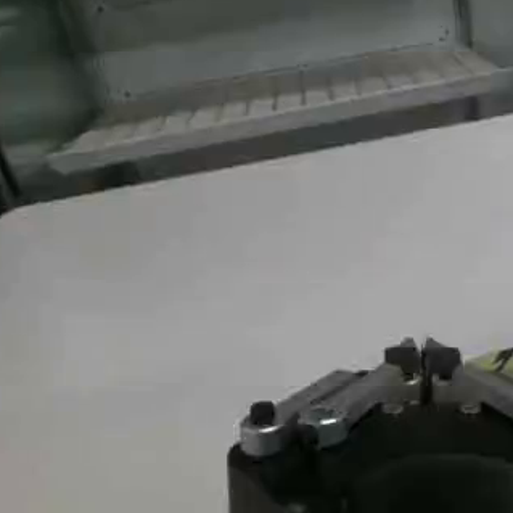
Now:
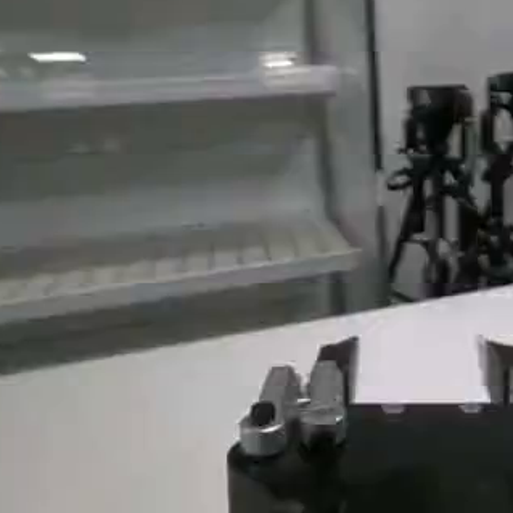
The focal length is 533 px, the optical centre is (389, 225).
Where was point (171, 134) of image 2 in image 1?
out of view
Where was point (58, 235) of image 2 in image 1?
[207, 73]
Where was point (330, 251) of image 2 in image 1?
[475, 72]
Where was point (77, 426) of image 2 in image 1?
[329, 194]
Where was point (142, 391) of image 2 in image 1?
[373, 168]
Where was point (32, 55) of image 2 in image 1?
out of view
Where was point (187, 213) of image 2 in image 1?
[323, 45]
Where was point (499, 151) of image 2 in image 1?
out of view
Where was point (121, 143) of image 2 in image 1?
out of view
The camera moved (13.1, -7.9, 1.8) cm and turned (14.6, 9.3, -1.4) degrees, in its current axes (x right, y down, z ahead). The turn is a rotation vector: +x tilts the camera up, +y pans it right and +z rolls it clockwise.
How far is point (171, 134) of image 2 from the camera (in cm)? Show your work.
In image 1: out of view, so can't triangulate
Estimated depth ≈ 127.8 cm
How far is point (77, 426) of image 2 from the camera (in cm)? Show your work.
In image 1: (329, 194)
Lens distortion: small
With the camera's turn undone = (329, 194) rotated by (-14.6, -9.3, 1.4) degrees = (236, 330)
Parallax in x = 236 - 77 = 159 px
Pixels from centre = 236 - 389 = -153 px
Depth = (focal length × move right - pixels from centre × move ahead) / parallax = (533 × 13.1 - (-153) × 1.8) / 159 = (6982.3 - (-275.4)) / 159 = 7257.7 / 159 = 45.6 cm
